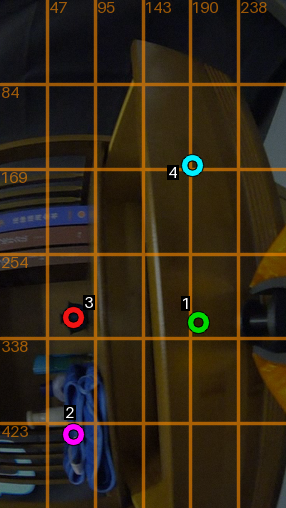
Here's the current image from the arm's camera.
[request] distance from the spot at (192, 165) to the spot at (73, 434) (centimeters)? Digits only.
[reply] 38.9
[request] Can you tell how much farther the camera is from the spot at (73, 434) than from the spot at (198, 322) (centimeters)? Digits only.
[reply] 16.1
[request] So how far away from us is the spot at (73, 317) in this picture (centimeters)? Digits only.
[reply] 50.2
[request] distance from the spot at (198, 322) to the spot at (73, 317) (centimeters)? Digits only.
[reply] 42.5
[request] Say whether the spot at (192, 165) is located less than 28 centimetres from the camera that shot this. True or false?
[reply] True
